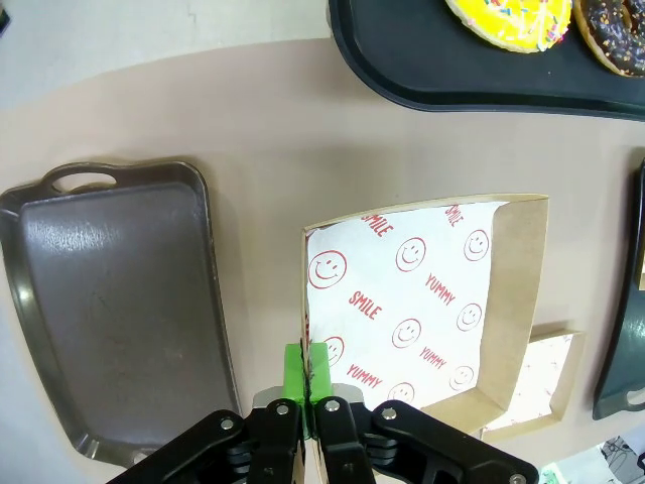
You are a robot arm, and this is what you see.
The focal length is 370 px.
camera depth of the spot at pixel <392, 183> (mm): 331
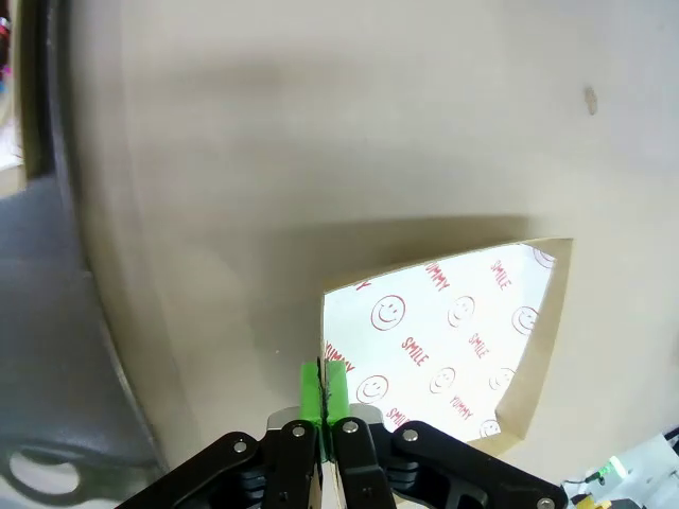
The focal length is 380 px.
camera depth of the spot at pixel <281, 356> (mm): 200
